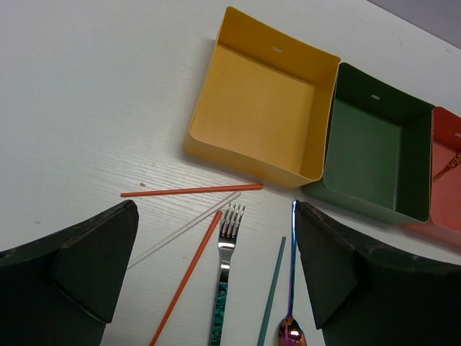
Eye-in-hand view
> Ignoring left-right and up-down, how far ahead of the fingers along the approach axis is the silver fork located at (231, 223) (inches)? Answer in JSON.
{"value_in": 4.3}
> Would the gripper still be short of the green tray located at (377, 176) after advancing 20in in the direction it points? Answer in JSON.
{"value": false}
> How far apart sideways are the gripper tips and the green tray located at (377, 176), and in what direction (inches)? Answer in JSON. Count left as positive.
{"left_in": -10.1}
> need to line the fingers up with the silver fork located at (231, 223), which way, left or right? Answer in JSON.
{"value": "right"}
